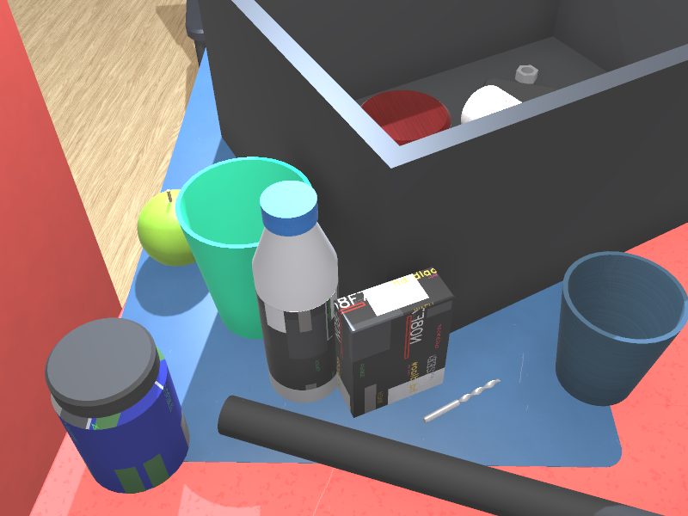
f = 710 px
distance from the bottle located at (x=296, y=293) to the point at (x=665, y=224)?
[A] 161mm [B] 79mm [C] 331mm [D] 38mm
[C]
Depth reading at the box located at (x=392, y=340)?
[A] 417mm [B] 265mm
[A]
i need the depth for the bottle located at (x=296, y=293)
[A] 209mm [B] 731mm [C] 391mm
[C]
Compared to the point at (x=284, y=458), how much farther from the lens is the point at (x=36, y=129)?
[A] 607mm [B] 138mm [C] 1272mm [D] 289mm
[A]
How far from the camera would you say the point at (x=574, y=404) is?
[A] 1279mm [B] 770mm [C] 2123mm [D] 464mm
[D]
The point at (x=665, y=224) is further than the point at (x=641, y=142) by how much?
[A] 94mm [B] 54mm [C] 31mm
[A]
